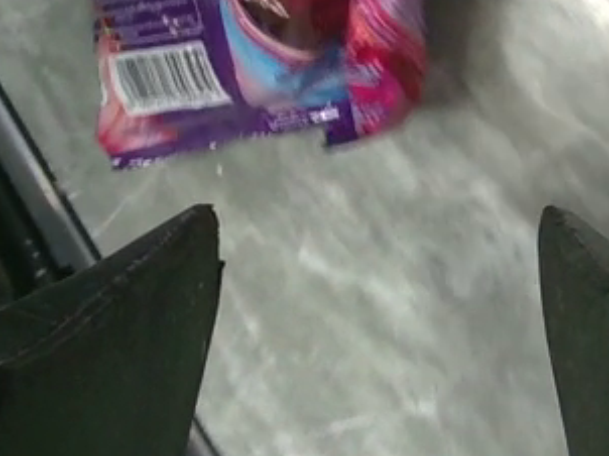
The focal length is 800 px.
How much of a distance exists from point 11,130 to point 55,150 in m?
0.03

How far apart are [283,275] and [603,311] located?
15.9 centimetres

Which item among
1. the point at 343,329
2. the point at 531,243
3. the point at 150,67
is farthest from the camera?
the point at 343,329

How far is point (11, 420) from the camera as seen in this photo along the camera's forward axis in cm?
7.7

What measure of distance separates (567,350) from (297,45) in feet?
0.32

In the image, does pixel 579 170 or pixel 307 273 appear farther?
pixel 307 273

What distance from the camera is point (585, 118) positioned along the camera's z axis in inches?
6.52

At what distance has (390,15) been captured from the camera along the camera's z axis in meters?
0.15

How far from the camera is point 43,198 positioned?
33.1cm

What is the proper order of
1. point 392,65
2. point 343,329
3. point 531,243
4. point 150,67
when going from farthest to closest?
point 343,329, point 150,67, point 531,243, point 392,65

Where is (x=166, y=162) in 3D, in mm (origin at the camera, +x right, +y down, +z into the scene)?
(-45, -22, 268)

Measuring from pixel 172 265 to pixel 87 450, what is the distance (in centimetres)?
3.3

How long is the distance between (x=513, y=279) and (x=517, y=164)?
2.9 cm

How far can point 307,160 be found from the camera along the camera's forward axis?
22.5 centimetres

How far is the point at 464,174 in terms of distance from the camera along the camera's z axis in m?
0.19

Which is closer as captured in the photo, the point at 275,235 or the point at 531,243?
the point at 531,243

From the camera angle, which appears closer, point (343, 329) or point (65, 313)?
point (65, 313)

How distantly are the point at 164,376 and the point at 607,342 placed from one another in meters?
0.06

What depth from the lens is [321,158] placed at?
0.725 feet

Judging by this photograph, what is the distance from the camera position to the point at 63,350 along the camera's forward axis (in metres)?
0.09

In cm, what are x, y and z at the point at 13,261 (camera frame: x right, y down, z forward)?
(-11.9, 1.2, 34.6)

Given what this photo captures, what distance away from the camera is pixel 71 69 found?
0.946ft

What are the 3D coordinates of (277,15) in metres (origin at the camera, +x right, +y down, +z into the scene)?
(-0.006, -0.048, 0.178)
